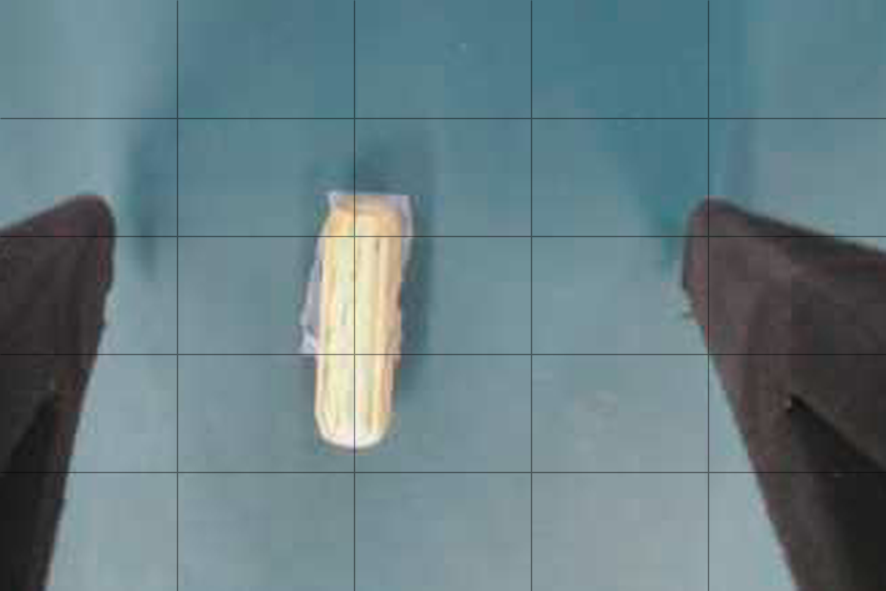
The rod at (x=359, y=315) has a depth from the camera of 0.151 metres.
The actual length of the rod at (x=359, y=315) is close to 0.022 metres.
